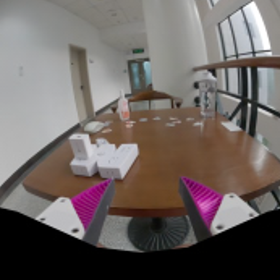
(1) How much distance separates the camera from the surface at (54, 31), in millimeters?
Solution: 1836 mm.
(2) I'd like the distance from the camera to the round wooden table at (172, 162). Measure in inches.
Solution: 12.6 in.
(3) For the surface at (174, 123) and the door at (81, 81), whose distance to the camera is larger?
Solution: The door at (81, 81).
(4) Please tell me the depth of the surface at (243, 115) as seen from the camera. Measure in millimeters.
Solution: 583 mm.
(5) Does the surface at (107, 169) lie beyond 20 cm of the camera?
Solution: Yes.
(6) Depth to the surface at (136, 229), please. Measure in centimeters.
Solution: 79.0 cm.
